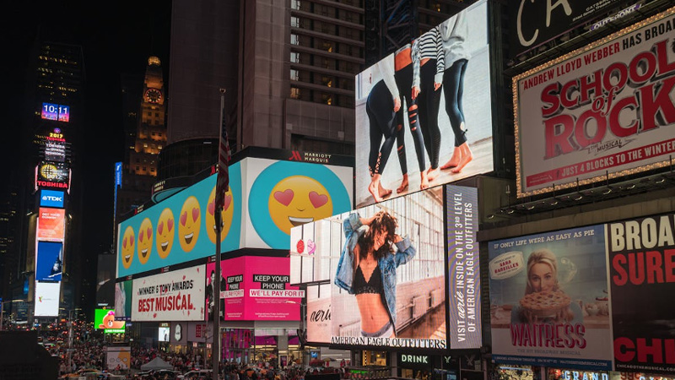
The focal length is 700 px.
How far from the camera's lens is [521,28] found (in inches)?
1192

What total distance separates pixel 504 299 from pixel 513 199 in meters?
5.40

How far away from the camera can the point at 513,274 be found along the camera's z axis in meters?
28.2

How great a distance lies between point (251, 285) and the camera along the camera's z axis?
5609 centimetres

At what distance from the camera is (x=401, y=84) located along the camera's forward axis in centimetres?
3862

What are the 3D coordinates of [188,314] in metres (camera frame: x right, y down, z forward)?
(-14.69, 12.27, 68.62)

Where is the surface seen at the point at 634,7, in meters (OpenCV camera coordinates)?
(10.37, -6.39, 24.33)

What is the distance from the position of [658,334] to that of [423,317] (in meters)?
12.0

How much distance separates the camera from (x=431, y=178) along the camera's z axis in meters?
36.3

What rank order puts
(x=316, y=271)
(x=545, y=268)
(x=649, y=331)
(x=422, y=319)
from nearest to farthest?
(x=649, y=331)
(x=545, y=268)
(x=422, y=319)
(x=316, y=271)

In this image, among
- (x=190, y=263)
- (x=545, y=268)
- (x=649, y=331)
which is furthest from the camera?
(x=190, y=263)

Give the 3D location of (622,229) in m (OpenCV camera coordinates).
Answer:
(9.60, 1.32, 23.45)

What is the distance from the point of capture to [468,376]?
31.9m

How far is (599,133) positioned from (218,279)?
1484 cm

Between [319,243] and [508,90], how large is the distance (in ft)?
47.6

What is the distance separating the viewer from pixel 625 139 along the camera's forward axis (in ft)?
80.9

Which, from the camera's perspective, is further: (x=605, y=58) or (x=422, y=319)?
(x=422, y=319)

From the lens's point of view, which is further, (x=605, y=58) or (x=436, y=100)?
(x=436, y=100)

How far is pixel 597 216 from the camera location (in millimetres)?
24547

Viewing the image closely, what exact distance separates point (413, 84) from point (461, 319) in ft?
43.9

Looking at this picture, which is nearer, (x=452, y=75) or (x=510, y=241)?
(x=510, y=241)

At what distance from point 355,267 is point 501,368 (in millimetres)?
10749

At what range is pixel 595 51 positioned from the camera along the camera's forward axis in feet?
84.9
